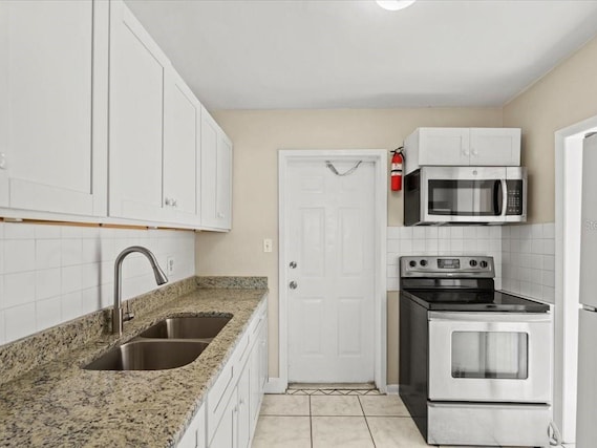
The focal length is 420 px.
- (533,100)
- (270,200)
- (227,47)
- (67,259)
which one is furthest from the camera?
(270,200)

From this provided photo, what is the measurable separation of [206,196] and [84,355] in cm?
122

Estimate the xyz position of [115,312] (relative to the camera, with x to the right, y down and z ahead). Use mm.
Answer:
(-825, 398, 1886)

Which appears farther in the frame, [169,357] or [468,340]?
[468,340]

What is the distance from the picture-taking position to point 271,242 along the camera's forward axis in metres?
3.48

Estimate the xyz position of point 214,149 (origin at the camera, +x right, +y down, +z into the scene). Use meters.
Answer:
(-0.57, -0.50, 2.81)

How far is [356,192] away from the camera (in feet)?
11.8

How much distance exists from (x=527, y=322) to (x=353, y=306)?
1.40 m

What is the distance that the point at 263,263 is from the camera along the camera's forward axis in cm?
348

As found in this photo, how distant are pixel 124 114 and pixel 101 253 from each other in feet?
2.75

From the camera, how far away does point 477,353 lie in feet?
8.61

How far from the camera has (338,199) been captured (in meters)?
3.61

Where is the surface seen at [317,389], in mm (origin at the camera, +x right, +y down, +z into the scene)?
(159, 1396, 3505)

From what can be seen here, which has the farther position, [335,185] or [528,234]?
[335,185]

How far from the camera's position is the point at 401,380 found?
334 centimetres

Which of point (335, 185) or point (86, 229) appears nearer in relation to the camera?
point (86, 229)

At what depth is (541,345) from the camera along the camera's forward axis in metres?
2.56

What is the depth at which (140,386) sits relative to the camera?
1265 mm

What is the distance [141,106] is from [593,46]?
7.72 feet

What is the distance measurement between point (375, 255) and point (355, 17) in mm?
2046

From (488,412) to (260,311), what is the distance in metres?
1.60

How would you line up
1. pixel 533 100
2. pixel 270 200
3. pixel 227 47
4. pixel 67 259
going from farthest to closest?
1. pixel 270 200
2. pixel 533 100
3. pixel 227 47
4. pixel 67 259

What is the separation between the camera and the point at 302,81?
2.85 m
